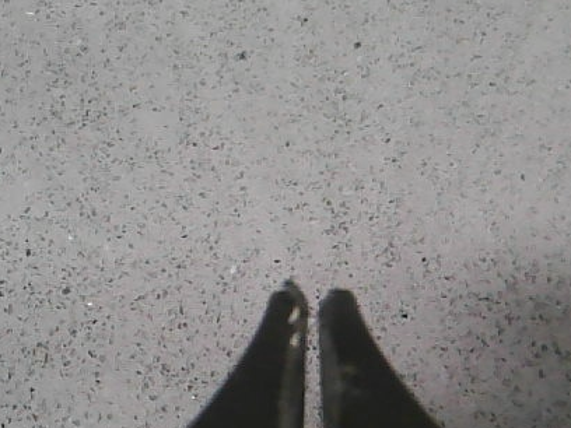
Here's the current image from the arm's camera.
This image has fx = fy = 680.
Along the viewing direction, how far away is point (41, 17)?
37.3 centimetres
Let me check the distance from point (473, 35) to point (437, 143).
6.7 centimetres
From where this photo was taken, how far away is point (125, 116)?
34.6 centimetres
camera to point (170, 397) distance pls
29.6 centimetres
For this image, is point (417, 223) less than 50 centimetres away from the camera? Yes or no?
yes
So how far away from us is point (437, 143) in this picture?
32.7 centimetres
